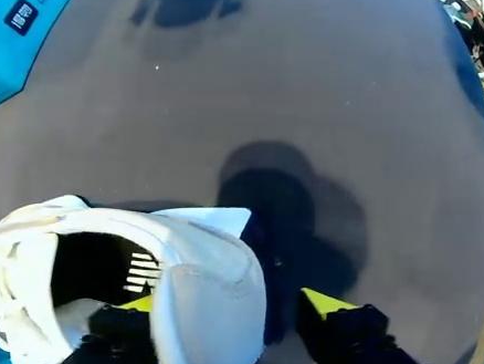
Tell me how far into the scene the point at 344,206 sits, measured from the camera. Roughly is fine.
6 inches
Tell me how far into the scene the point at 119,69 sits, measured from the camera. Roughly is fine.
7 inches
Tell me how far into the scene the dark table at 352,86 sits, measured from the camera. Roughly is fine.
7 inches
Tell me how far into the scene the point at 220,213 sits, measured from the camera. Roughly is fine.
6 inches
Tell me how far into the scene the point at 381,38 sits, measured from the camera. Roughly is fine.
7 inches
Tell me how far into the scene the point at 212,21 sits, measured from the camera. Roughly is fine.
7 inches
